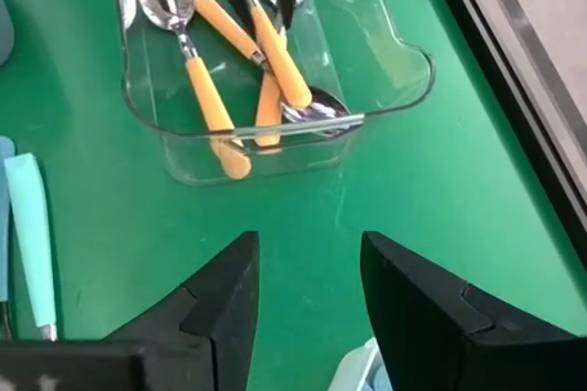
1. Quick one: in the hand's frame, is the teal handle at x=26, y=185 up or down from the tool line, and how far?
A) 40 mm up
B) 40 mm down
B
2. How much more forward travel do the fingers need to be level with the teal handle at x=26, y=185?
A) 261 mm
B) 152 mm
B
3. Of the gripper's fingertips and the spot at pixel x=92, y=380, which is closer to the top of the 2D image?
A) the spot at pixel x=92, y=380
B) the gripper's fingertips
B
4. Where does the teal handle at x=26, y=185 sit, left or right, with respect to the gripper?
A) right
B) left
B
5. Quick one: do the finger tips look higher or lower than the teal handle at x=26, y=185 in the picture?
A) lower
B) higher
A
